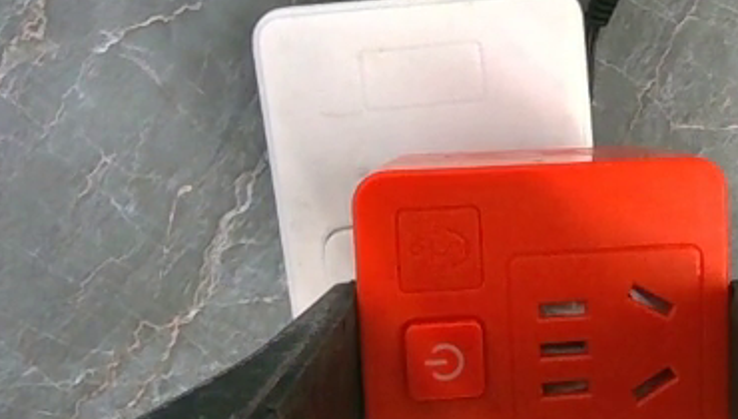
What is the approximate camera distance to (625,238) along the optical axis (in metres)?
0.131

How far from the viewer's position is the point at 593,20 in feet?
0.714

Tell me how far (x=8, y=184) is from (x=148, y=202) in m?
0.037

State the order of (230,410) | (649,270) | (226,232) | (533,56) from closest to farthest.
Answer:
(230,410) → (649,270) → (533,56) → (226,232)

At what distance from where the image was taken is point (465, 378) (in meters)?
0.137

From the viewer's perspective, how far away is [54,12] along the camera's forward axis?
0.247 meters

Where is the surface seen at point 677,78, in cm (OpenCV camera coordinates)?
(8.4, -3.6, 22.5)

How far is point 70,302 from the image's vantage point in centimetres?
26.2

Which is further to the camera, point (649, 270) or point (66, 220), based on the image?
point (66, 220)

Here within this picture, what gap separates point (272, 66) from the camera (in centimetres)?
21.1

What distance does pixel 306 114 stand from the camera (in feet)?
0.693

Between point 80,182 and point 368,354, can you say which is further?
point 80,182

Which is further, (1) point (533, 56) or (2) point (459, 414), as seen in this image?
(1) point (533, 56)

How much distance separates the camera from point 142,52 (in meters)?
0.246

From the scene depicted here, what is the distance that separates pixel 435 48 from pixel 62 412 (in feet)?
0.499

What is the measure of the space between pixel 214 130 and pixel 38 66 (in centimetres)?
4.8

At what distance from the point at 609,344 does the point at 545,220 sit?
0.023 m

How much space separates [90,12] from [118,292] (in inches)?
2.98

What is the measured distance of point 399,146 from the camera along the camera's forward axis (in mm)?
209

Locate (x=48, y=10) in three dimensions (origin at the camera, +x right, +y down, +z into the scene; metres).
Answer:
(-0.081, -0.052, 0.247)

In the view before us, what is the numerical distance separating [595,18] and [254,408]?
0.156 m

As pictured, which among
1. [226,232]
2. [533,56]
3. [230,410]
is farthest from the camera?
[226,232]

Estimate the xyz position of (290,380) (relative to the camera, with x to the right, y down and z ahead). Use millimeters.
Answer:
(-9, 20, 105)
